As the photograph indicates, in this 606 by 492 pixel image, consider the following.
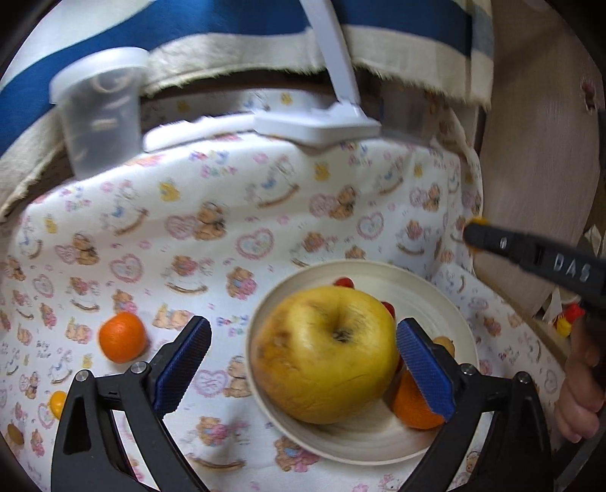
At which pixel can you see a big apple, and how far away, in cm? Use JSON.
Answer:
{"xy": [326, 356], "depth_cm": 10.3}

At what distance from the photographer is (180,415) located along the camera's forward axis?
4.90 inches

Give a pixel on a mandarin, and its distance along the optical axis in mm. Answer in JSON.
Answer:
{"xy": [122, 336], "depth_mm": 137}

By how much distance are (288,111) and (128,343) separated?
30.8cm

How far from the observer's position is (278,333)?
0.377 ft

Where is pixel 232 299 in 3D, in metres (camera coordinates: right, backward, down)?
(-0.070, -0.224, 0.047)

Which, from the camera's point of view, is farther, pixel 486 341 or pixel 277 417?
pixel 486 341

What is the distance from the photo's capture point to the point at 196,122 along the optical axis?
0.188 m

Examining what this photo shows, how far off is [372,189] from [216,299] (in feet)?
0.652

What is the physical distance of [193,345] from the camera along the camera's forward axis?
86 mm

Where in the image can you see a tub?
(99, 114)

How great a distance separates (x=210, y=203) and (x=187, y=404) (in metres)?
0.163

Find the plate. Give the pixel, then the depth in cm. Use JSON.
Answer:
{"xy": [447, 303], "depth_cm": 19.5}

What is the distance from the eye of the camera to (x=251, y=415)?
135 mm

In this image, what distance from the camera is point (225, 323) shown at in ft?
0.668

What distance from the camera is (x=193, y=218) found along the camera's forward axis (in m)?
0.180

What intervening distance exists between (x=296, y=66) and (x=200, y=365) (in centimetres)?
33.2

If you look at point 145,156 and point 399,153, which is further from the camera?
point 399,153

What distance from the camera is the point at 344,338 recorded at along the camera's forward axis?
0.383 feet

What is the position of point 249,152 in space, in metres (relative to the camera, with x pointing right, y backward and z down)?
(-0.042, -0.171, -0.081)

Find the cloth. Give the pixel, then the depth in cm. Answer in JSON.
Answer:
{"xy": [265, 197], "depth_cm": 19.6}

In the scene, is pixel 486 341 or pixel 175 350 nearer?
pixel 175 350
